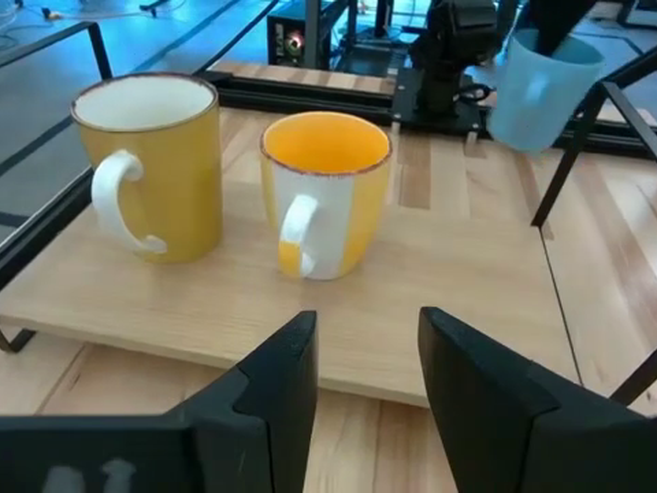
**If you measured straight from the surface at column 582, row 273 to the surface at column 95, row 255 with a ruler, what would you get? Reply in plain English.**
approx 44.7 centimetres

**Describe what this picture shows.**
Two mugs with white handles, one mustard yellow and one white and yellow, stand on a wooden board in front of a black gripper, while a light blue cup is held up at the upper right.

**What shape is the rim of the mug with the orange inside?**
Round, like a circle.

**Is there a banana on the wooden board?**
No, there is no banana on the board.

**Tell me how far into the scene the surface at column 383, row 112 sits, measured from the camera. Reply in plain English.**
64.2 centimetres, roughly.

**Estimate how far the surface at column 331, row 22 lies from the mug located at column 534, row 89 in the physical scene. Reply in plain English.**
Roughly 215.2 centimetres in a straight line.

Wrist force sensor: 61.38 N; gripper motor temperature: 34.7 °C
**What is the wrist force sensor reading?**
61.38 N

**Please estimate how far the surface at column 353, row 295 lies from the surface at column 178, row 84. Reply in plain English.**
I get 20.1 centimetres.

